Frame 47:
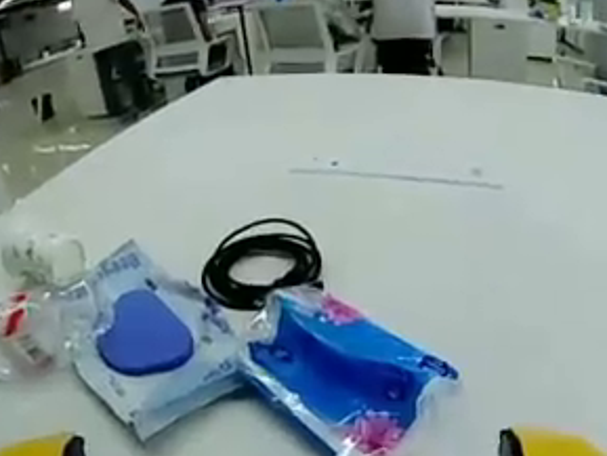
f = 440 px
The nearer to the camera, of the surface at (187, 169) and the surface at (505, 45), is the surface at (187, 169).
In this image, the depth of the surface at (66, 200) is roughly 24.5 in.
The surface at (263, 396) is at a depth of 11.6 in.
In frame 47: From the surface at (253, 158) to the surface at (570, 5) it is 134.4 in.
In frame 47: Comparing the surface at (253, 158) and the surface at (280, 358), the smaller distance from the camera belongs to the surface at (280, 358).
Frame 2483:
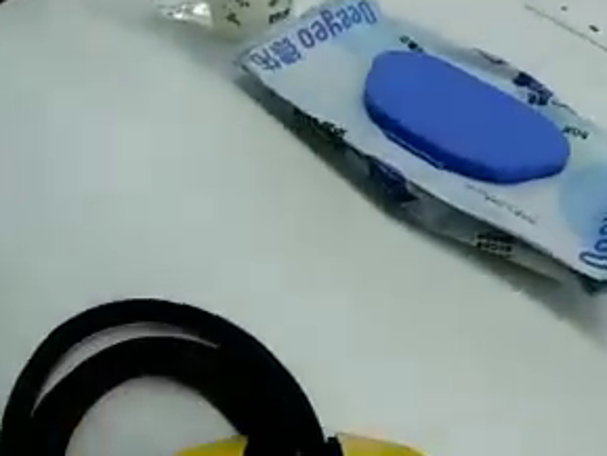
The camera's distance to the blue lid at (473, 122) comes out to 7.3 in.
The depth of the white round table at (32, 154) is 7.9 in.
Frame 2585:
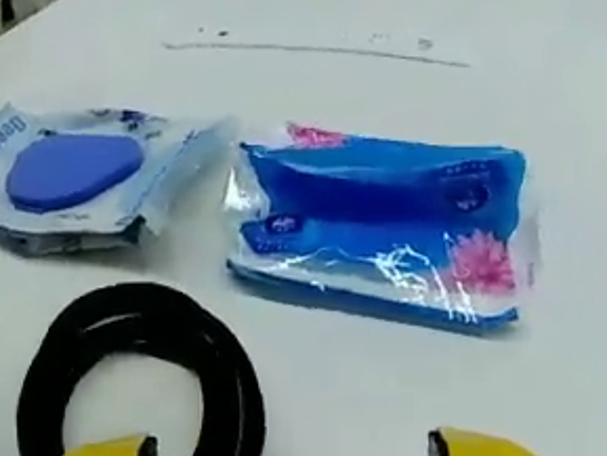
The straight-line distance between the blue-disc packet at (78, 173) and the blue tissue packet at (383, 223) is 7.2 in.
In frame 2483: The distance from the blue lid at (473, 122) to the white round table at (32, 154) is 8.6 in.
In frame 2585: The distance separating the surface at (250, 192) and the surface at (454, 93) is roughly 7.5 in.
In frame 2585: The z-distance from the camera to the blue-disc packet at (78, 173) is 9.8 in.
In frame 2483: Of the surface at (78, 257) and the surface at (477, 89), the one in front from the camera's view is the surface at (78, 257).
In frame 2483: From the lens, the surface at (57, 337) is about 5.3 in away.
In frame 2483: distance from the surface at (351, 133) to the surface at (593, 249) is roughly 4.2 in
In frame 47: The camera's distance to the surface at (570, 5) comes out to 106.7 in.
